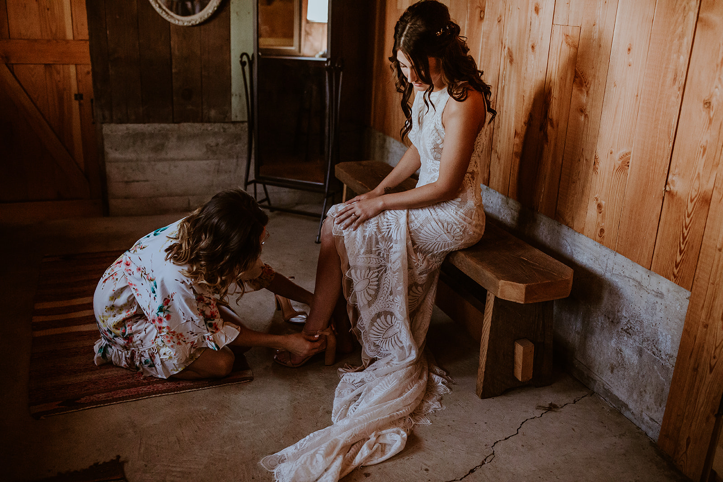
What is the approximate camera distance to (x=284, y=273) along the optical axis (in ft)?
10.3

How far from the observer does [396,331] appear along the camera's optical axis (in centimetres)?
217

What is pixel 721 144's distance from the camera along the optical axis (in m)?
1.58

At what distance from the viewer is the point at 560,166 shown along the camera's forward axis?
2.22 meters

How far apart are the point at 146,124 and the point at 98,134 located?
0.32 meters

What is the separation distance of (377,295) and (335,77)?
6.33 ft

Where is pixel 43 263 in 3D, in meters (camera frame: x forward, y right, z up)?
(3.09, -1.71, -0.12)

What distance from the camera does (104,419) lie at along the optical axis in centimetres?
191

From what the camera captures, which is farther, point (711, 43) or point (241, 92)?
point (241, 92)

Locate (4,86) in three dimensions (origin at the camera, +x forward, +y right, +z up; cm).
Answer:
(362, -225, 97)

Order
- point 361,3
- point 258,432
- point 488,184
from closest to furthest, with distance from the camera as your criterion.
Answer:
point 258,432, point 488,184, point 361,3

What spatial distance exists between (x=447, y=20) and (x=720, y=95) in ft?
2.94

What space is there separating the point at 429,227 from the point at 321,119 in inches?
74.1

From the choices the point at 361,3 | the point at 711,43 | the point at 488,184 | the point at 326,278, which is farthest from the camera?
the point at 361,3

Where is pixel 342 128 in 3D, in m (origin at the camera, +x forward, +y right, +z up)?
(4.16, -0.14, 0.81)

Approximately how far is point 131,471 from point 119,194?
263 cm

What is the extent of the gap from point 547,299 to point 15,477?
1.70 metres

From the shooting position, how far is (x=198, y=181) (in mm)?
4098

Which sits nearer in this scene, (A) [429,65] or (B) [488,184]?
(A) [429,65]

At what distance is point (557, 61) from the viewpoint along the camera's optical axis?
7.18 feet

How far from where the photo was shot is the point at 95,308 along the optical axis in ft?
6.91

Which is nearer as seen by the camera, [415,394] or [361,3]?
[415,394]

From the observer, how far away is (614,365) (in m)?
2.06
